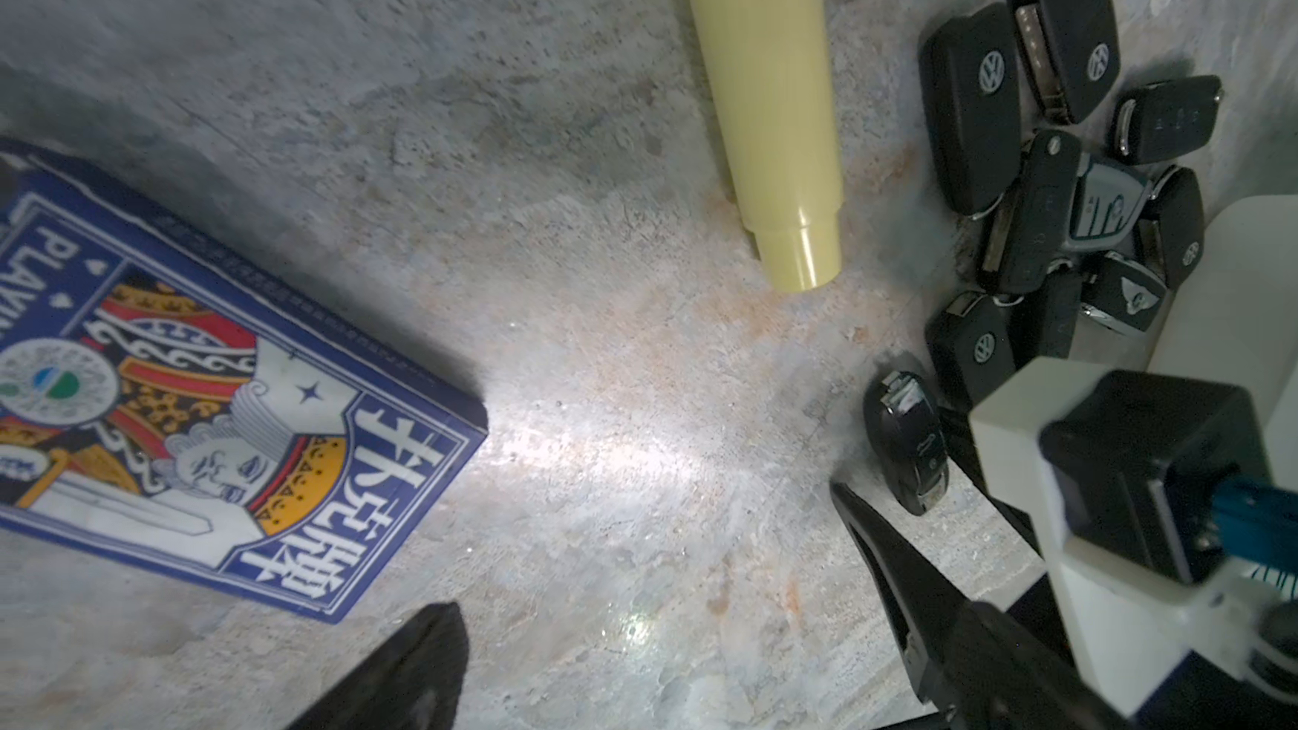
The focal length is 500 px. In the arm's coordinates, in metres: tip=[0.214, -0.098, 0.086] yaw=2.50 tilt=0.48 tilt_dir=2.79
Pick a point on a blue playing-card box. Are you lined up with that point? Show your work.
Blue playing-card box: at (193, 414)
Going straight down, the gripper lands at: (595, 433)
Error right in the picture ≈ -0.084 m
Error up in the picture ≈ 0.035 m
Picture right, in the arm's axes = (cos(yaw), sin(yaw)) = (cos(2.50), sin(2.50)) = (-0.801, 0.598)
Picture up, in the arm's axes = (-sin(yaw), cos(yaw)) = (-0.598, -0.801)
Move = error right · picture right + error up · picture up = -0.084 · (-0.801, 0.598) + 0.035 · (-0.598, -0.801) = (0.046, -0.078) m
New position = tip + move = (0.214, -0.098) + (0.046, -0.078) = (0.260, -0.176) m
Length of the move = √(0.046² + (-0.078)²) = 0.091 m
Lined up (within 0.02 m)? 0.091 ≥ 0.02, so no
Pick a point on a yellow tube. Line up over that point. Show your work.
Yellow tube: at (765, 82)
Going straight down, the gripper lands at: (595, 433)
Error right in the picture ≈ 0.040 m
Error up in the picture ≈ 0.095 m
Picture right, in the arm's axes = (cos(yaw), sin(yaw)) = (cos(2.50), sin(2.50)) = (-0.801, 0.598)
Picture up, in the arm's axes = (-sin(yaw), cos(yaw)) = (-0.598, -0.801)
Move = error right · picture right + error up · picture up = 0.040 · (-0.801, 0.598) + 0.095 · (-0.598, -0.801) = (-0.089, -0.052) m
New position = tip + move = (0.214, -0.098) + (-0.089, -0.052) = (0.125, -0.150) m
Length of the move = √((-0.089)² + (-0.052)²) = 0.103 m
Lined up before moving (within 0.02 m)? 0.103 ≥ 0.02, so no
